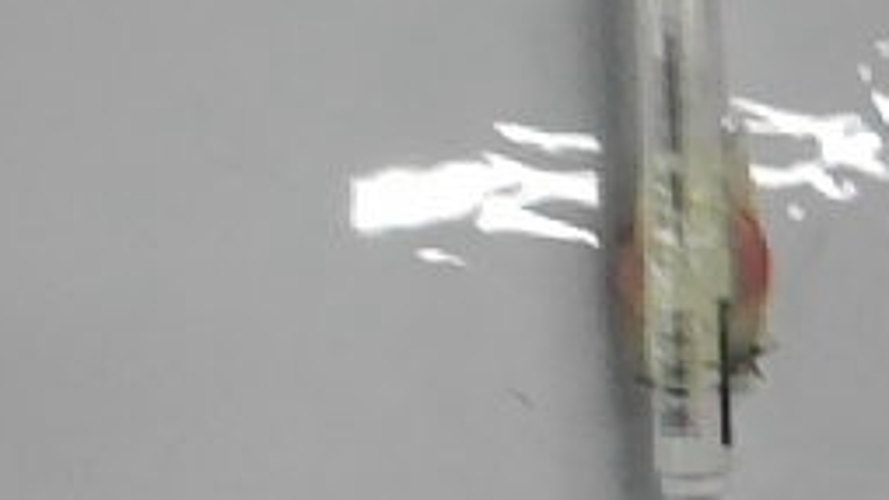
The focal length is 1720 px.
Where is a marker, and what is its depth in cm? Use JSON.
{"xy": [698, 239], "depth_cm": 30.7}
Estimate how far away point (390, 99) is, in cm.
32.3
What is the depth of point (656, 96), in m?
0.306
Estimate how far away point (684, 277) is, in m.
0.308
